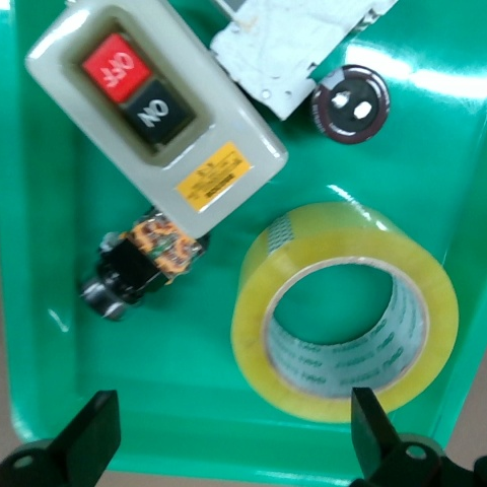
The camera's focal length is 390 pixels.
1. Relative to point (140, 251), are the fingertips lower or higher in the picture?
Lower.
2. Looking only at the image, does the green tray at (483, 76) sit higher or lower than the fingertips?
Higher.
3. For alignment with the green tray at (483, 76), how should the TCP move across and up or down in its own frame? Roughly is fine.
12 cm right, then 15 cm up.
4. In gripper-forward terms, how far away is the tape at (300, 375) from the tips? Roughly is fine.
5 cm.
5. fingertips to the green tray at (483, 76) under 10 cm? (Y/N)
N.
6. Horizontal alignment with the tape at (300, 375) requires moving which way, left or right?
Right.
